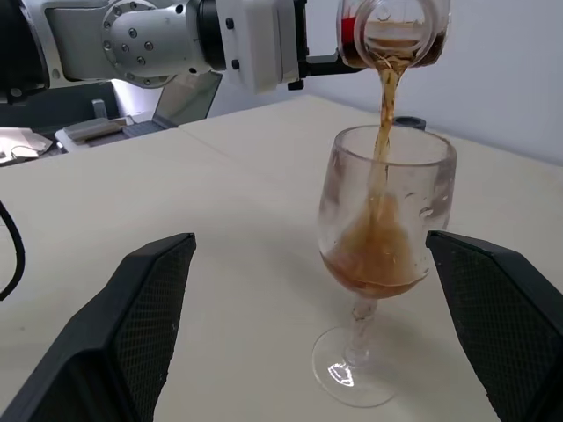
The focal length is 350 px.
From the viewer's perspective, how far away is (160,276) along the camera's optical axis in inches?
3.00

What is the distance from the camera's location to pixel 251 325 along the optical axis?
0.957 feet

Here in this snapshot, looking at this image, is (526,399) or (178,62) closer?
(526,399)

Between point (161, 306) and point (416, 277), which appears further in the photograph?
point (416, 277)

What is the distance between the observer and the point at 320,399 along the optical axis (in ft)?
0.784

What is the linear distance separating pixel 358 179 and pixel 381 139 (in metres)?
0.036

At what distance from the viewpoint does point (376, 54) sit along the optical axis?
0.173m

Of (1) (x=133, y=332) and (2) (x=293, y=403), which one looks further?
(2) (x=293, y=403)

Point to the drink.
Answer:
(383, 105)

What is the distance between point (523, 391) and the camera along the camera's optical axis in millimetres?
64

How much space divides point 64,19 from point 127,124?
2.751ft

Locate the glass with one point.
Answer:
[387, 229]

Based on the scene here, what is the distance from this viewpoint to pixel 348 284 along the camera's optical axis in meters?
0.193

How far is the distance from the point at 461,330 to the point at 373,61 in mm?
139

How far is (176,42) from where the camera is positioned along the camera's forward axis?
0.769 feet

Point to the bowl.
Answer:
[375,265]

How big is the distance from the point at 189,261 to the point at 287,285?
244mm

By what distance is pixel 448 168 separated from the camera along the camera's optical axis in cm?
16.9

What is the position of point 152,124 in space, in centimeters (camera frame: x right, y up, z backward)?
(-34.8, 24.7, -97.0)

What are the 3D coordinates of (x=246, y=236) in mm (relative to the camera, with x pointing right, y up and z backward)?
(-35, -29, -401)
